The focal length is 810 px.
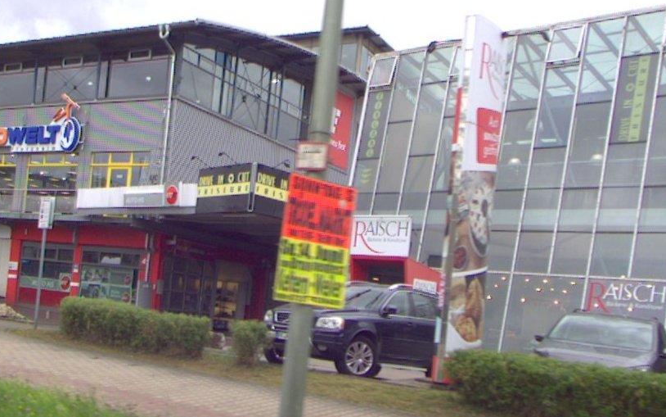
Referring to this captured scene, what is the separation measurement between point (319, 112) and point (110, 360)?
7.63 meters

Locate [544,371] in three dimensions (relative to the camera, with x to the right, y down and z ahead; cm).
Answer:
(268, 202, 1056)

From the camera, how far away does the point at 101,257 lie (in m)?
34.7

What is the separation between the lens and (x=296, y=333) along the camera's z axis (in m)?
5.73

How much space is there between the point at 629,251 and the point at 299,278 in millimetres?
23304

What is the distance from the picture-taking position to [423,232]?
27.4 meters

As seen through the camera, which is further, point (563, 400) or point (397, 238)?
point (397, 238)

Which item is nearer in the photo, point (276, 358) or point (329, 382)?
point (329, 382)

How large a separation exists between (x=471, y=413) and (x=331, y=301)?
5820mm

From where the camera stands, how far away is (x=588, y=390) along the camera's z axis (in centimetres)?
1047

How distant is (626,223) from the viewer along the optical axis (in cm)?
2347

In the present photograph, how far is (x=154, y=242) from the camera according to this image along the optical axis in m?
33.0

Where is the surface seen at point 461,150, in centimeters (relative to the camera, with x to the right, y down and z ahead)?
(190, -81, 1269)

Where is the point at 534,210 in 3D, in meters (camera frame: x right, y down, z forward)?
(5.96, 0.13, 25.26)

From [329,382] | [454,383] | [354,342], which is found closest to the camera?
[454,383]

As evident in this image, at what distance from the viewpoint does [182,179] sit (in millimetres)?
34123

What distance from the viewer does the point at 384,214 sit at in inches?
1000

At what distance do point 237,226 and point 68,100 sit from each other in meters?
9.87

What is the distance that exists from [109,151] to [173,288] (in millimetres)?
8670

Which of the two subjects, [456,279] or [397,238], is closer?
[456,279]

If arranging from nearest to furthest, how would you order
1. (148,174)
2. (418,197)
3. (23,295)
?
1. (418,197)
2. (148,174)
3. (23,295)

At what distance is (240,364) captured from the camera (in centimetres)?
1276

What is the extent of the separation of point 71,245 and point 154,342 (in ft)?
78.0
